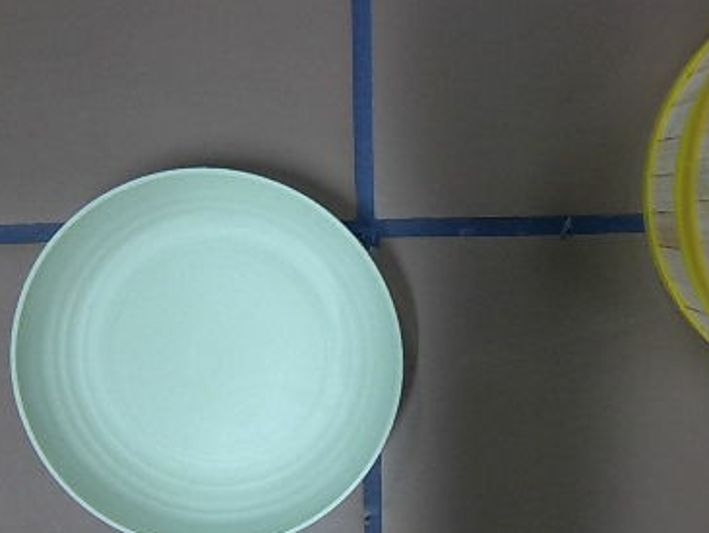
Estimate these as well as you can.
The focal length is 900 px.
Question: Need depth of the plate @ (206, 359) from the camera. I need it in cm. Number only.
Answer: 49.5

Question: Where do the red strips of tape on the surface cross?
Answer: The tape is blue, not red, and the strips cross by the upper right edge of the pale green plate.

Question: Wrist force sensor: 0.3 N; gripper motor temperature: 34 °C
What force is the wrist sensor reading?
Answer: 0.3 N

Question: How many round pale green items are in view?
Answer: There is one round pale green item.

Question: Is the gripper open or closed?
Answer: The gripper can't be seen in this photo, so there's no telling whether it is open or closed.

